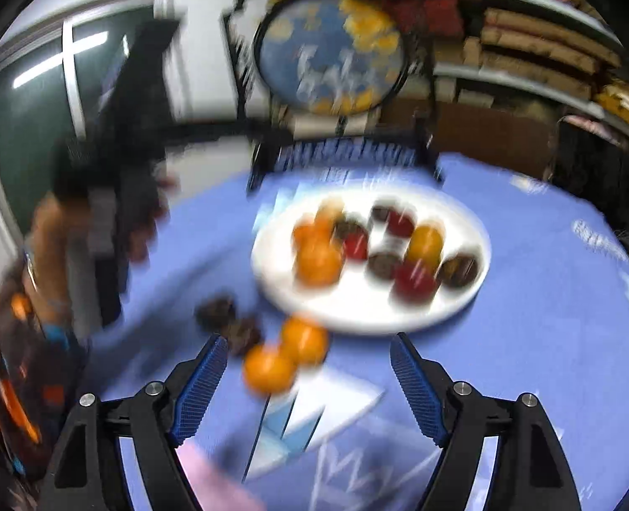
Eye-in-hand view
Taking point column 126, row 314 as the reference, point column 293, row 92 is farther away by 18.4 centimeters.
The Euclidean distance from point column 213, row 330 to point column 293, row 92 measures 45.2 centimeters.
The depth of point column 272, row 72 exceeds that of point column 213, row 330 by 19.6 centimeters.
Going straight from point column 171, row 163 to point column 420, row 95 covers 126.3 centimeters.
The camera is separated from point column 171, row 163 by 113.2 centimeters.
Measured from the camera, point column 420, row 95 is 93.8 centimeters away.
